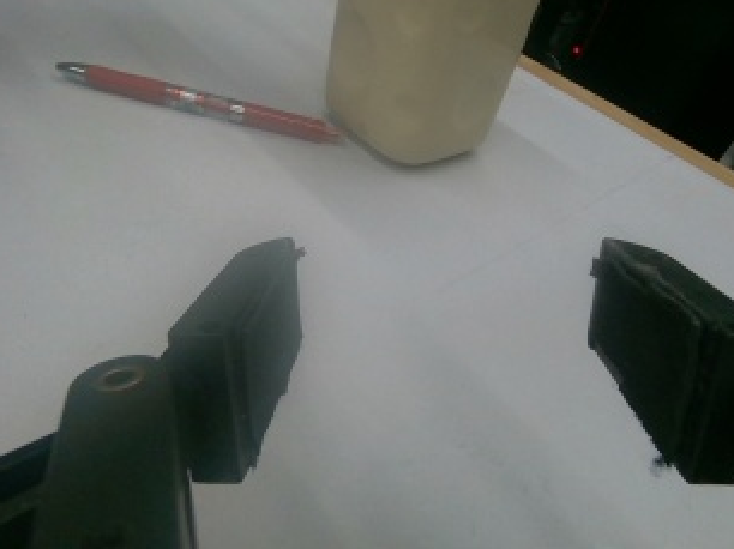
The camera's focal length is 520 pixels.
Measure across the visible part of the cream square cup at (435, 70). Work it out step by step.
True size ≈ 9.9 cm
Edges: (327, 70), (512, 70)
Size in the image = 512 - 327 = 185 px
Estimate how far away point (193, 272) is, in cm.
19.3
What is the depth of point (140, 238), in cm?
19.9
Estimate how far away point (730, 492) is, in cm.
17.9
